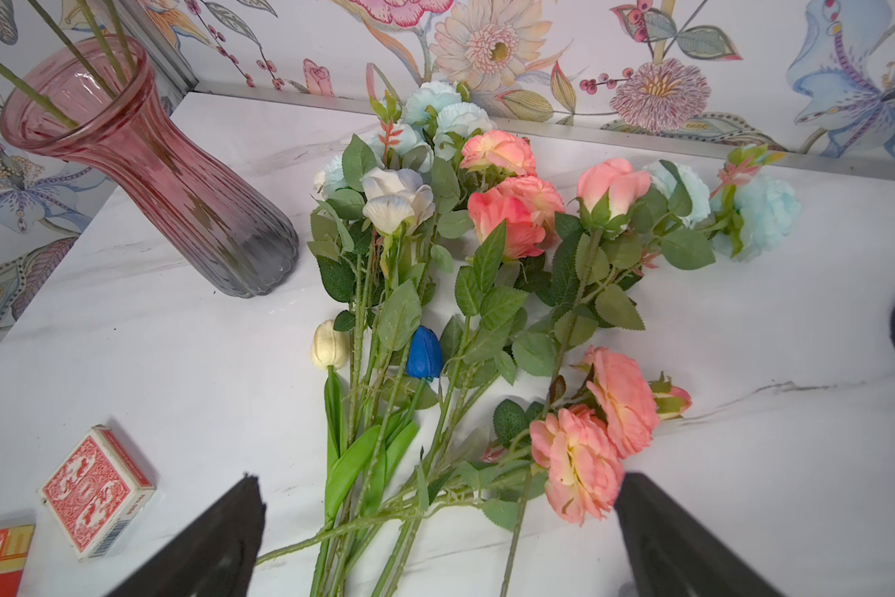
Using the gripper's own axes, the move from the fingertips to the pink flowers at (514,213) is 6.0 cm to the right, 1.4 cm up and 23.1 cm forward.
